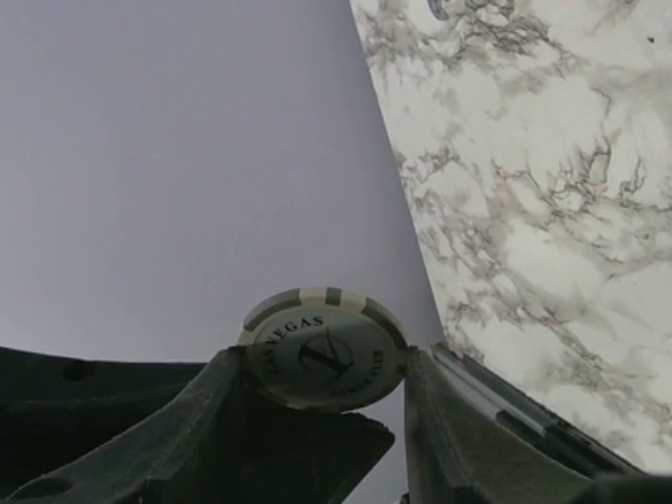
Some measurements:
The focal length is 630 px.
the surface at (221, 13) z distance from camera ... 73.0 cm.
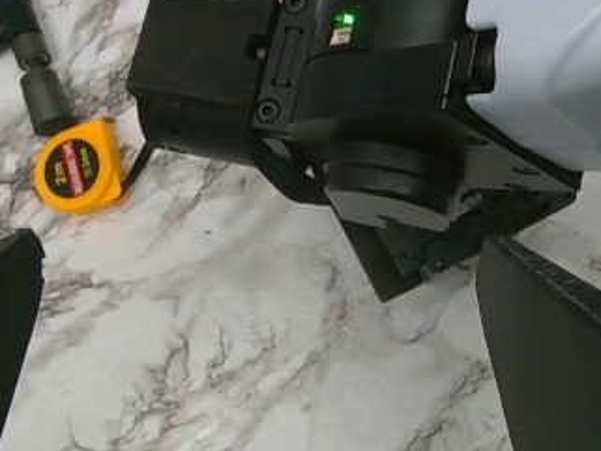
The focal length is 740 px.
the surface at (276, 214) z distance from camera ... 46.0 cm.
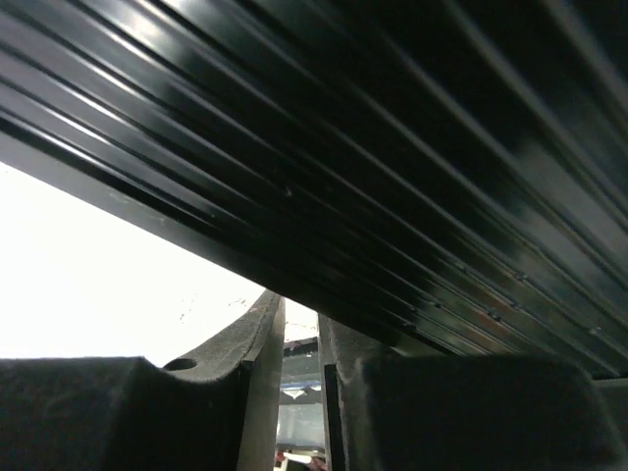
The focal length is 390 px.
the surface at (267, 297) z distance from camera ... 12.0 cm.
